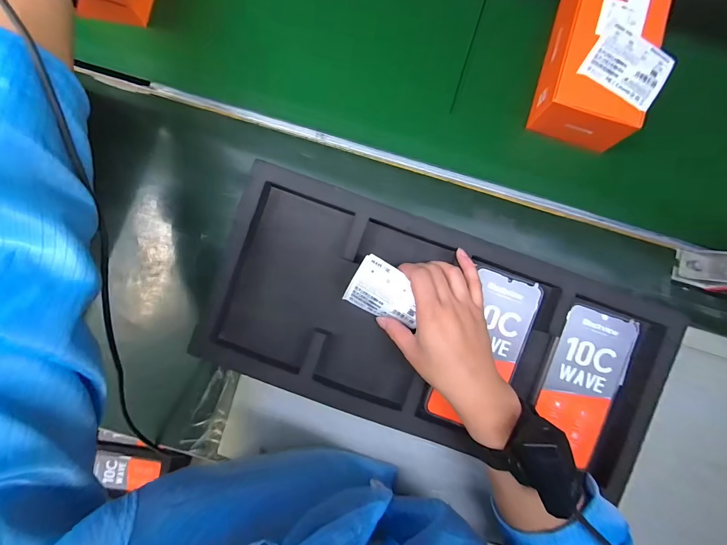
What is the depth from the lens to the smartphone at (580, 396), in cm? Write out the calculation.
Edges: (633, 320), (577, 466)
Real size across the line of sight ≈ 16.9 cm
Apparent size = √((633 - 577)² + (466 - 320)²) = 156 px
Focal length ≈ 320 px
Distance = focal length × real size / apparent size = 320 × 16.9 / 156 = 34.7 cm
